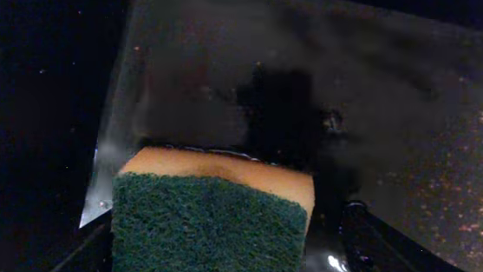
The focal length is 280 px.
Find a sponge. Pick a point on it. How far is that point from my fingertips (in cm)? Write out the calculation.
Where the fingertips would meet: pixel (236, 220), depth ≈ 9.5 cm
Sponge: pixel (212, 225), depth ≈ 7.6 cm
Forward = object depth - fingertip depth = 7.6 - 9.5 = -1.9 cm
Right of the fingertips ≈ -0.6 cm
Down from the fingertips ≈ -0.5 cm
Total distance = √(forward² + right² + down²) = √((-1.9)² + (-0.6)² + (-0.5)²) = 2.1 cm
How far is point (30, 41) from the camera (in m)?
0.068
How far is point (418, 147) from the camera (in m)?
0.092
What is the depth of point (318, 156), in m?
0.096
